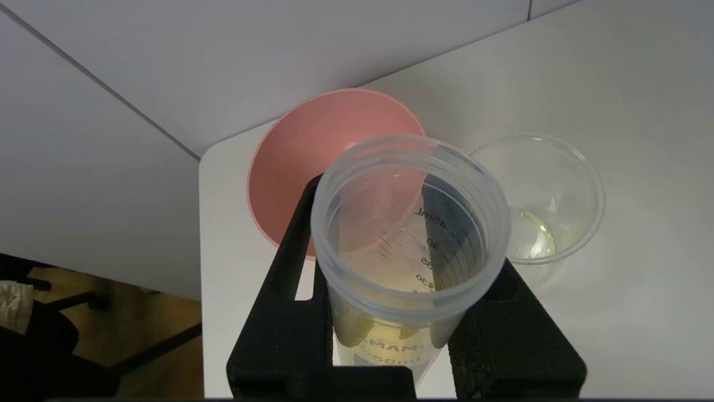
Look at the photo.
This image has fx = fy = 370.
Which is nearer to us in this shot, the spot at pixel (342,75) or the spot at pixel (195,54)?
the spot at pixel (195,54)
Give the 3D distance separating the spot at pixel (230,107) and the spot at pixel (342,75). No need to be exact.
12 cm
Report the depth value at the spot at pixel (230,107). No need to be exact.
39 cm
Estimate depth: the spot at pixel (557,120). No need to be exact.
33 cm
So how far away from us is the spot at pixel (677,14) in this picture? No need to be exact.
34 cm
What's the depth of the spot at pixel (10,232) in this frame? No need to be exact.
49 cm
i need the depth for the spot at pixel (640,129)
No need to be exact.
31 cm
Length of the straight line joining the spot at pixel (640,129) and the spot at pixel (677,14)? No need to be exact.
12 cm
